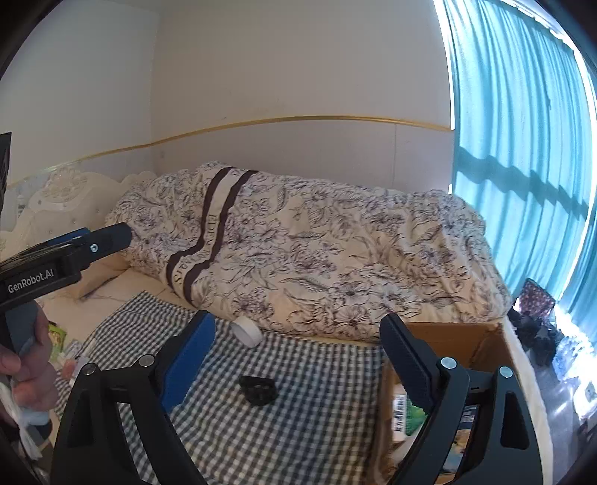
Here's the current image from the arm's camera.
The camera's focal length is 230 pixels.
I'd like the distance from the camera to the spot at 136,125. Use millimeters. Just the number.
1236
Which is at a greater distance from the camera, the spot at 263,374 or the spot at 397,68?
spot at 397,68
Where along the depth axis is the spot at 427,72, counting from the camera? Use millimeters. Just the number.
776
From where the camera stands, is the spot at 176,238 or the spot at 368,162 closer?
spot at 176,238
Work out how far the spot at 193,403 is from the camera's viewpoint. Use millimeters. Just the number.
359
